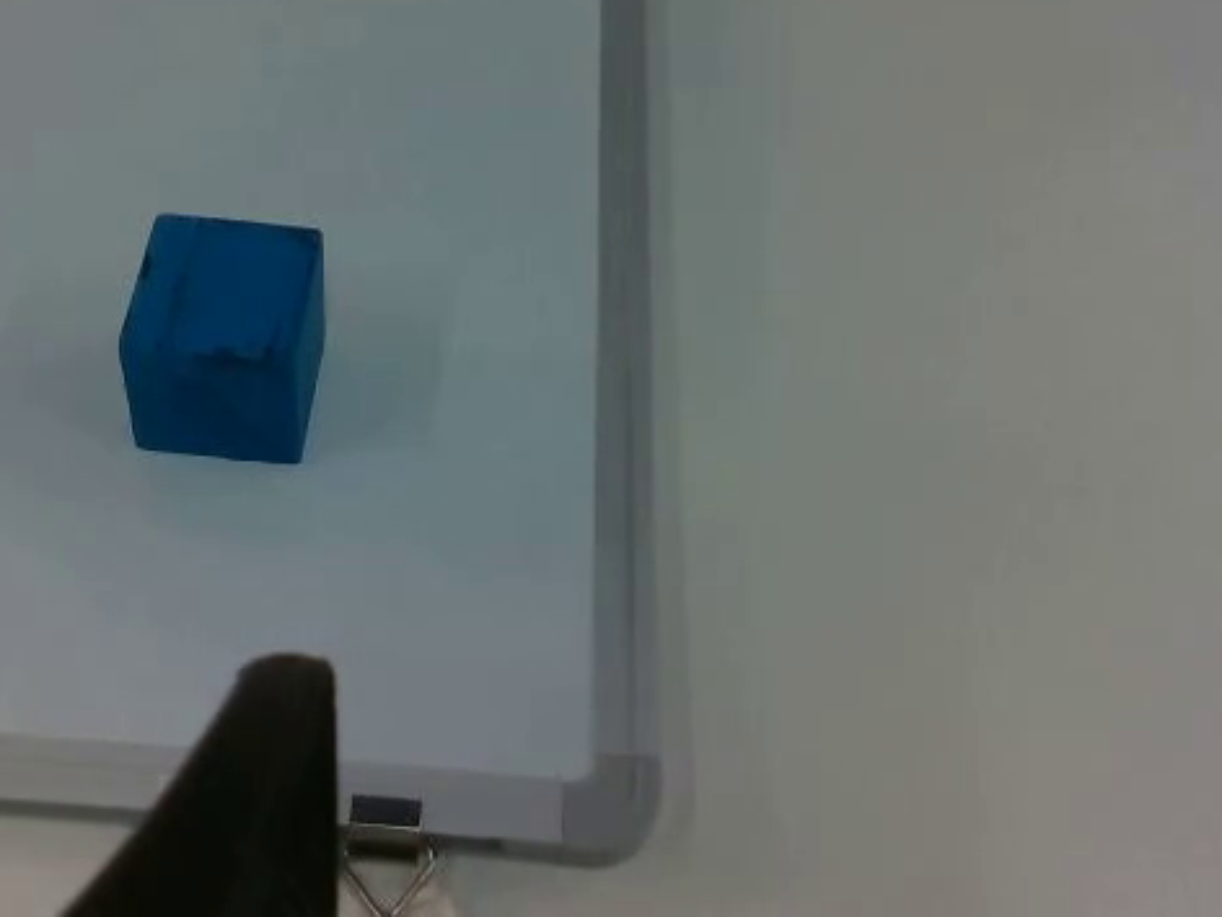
Would the blue cube make it through a 3 cm-wide passage? Return a boolean.
Answer:
False
In this picture, how far from the camera is the metal clip?
Answer:
Roughly 38.4 cm from the viewpoint.
